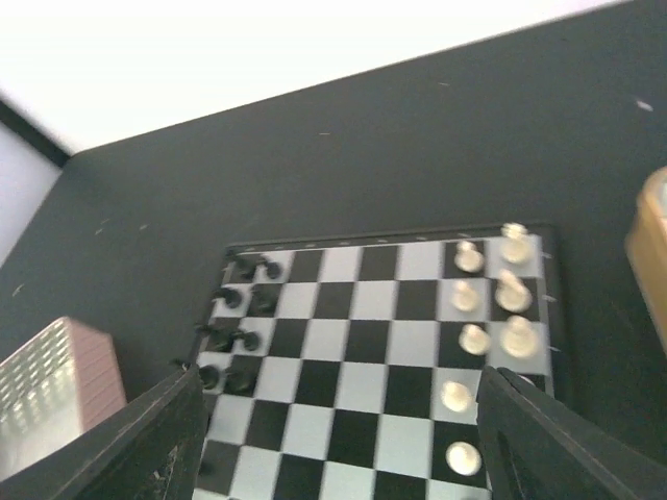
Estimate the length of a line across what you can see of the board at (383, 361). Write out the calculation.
Physical size ≈ 26.2 cm
Opposite edges: (198, 361), (566, 361)
Apparent size = 566 − 198 = 368 px
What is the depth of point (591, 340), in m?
0.243
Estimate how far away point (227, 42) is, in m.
0.524
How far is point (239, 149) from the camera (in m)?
0.510
